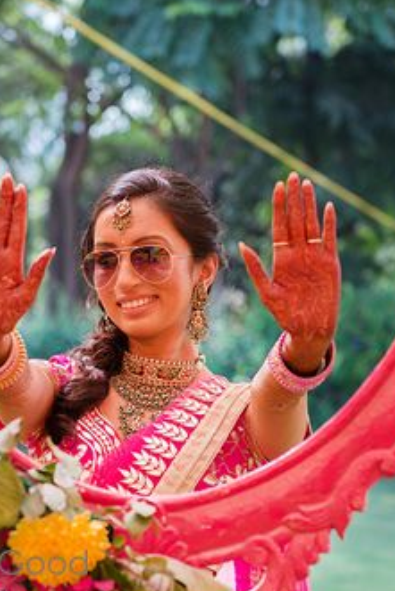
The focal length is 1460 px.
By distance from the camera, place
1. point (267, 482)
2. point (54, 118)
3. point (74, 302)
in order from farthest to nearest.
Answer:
point (54, 118) → point (74, 302) → point (267, 482)

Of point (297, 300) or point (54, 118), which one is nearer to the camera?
point (297, 300)

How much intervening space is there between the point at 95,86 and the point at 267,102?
2.62 m

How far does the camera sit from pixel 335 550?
779cm

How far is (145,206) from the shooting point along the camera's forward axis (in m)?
2.60

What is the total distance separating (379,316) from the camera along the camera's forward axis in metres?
10.3

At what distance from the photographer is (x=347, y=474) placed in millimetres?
2288

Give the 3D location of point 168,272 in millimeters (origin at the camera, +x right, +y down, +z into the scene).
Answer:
(-51, -41, 2579)

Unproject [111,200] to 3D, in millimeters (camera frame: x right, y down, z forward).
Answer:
(-154, -170, 2617)

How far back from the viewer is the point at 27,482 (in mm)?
2081

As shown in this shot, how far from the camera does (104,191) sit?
272cm

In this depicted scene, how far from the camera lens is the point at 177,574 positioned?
6.80 ft

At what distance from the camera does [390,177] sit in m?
12.3

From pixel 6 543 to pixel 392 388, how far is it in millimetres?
665

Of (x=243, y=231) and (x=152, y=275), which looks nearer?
(x=152, y=275)

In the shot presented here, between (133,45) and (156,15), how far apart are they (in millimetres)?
268

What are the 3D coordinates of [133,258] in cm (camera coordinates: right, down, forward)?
(-11, -7, 257)

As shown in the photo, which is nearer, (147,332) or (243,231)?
(147,332)

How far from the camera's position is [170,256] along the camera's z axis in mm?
2584

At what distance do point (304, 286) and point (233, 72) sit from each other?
9696 millimetres

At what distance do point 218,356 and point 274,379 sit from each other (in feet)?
24.9

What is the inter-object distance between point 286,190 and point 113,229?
0.42 meters

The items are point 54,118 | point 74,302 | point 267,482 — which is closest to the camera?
point 267,482
